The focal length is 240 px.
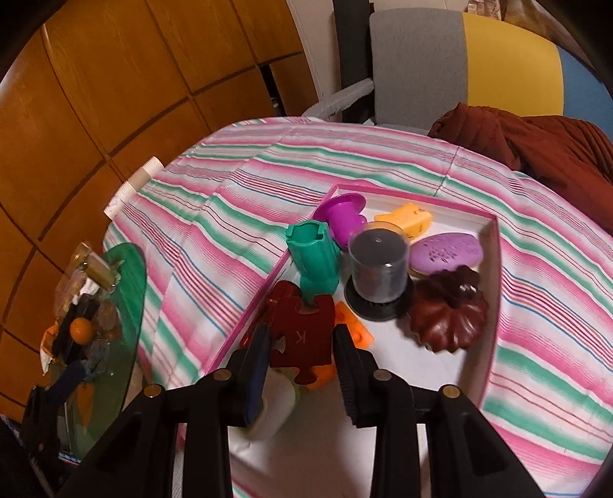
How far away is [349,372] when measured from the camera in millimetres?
84

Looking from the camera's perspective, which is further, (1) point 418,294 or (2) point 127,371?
(2) point 127,371

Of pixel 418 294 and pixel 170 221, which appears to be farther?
pixel 170 221

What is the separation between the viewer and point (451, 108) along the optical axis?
56.2 centimetres

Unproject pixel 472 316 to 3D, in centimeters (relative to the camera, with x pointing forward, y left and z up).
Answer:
(12.6, -11.5, -3.3)

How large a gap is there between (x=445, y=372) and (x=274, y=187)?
0.324 meters

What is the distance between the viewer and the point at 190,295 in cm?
26.2

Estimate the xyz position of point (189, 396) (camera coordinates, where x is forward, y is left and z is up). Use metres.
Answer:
(0.070, 0.041, -0.047)

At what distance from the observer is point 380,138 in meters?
0.354

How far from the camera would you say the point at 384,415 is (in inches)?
2.39

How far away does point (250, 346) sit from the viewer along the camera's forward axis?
0.318ft

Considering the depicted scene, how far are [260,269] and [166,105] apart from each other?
2.638ft

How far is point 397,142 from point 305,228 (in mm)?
278

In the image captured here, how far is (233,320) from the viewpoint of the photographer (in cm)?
22.5

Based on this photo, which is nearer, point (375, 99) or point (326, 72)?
point (375, 99)

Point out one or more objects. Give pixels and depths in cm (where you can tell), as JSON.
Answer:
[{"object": "brown garment", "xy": [536, 145]}, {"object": "teal tube", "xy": [314, 256], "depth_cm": 18.7}, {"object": "orange block", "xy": [354, 329]}, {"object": "purple spool", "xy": [342, 214], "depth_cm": 21.5}, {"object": "pink-rimmed white tray", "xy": [494, 245], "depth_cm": 16.2}, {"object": "green glass side table", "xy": [127, 306]}]

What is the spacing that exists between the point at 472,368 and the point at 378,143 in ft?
1.170

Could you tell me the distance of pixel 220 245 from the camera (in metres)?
0.302
